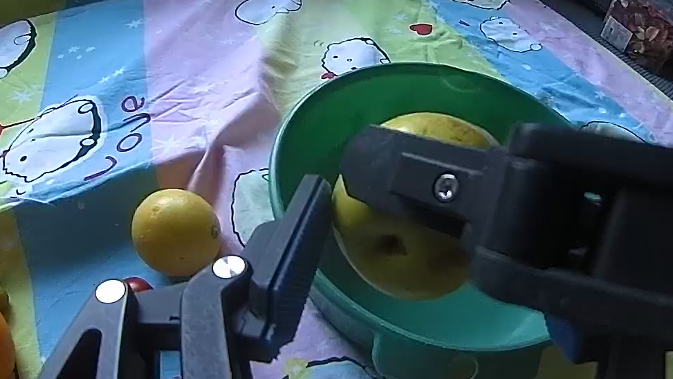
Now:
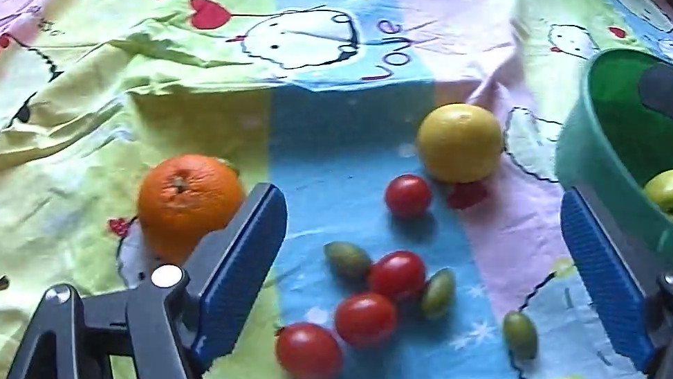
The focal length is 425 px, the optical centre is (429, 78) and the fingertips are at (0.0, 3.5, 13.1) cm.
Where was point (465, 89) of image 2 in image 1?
[189, 163]
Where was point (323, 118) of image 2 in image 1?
[62, 227]
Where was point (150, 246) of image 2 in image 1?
out of view
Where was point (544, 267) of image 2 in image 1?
[276, 369]
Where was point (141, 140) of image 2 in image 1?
out of view
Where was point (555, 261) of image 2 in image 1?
[287, 362]
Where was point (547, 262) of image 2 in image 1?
[279, 364]
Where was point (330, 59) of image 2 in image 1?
[67, 160]
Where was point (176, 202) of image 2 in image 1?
out of view
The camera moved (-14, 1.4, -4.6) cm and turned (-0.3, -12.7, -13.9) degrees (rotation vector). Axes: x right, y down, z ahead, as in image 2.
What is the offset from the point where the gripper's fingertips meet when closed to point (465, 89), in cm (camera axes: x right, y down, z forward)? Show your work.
Match in image 1: (189, 163)
Lens distortion: too large to triangulate
Estimated depth: about 32.8 cm
Right of the camera = (x - centre x) * depth / focal length = (465 - 429) * 32.8 / 425 = 2.8 cm
Down from the camera = (y - centre y) * depth / focal length = (89 - 78) * 32.8 / 425 = 0.8 cm
Offset = (right, down, depth) - fingertips = (2.8, 0.8, 32.8) - (0.0, 3.5, 13.1) = (2.8, -2.7, 19.7) cm
Is that point where the fingertips would close? no
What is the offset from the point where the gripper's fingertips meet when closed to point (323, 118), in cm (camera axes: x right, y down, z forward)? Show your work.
Match in image 1: (62, 227)
Lens distortion: too large to triangulate
Estimated depth: about 28.3 cm
Right of the camera = (x - centre x) * depth / focal length = (323 - 429) * 28.3 / 425 = -7.1 cm
Down from the camera = (y - centre y) * depth / focal length = (118 - 78) * 28.3 / 425 = 2.7 cm
Offset = (right, down, depth) - fingertips = (-7.1, 2.7, 28.3) - (0.0, 3.5, 13.1) = (-7.1, -0.8, 15.2) cm
Is that point where the fingertips would close? no
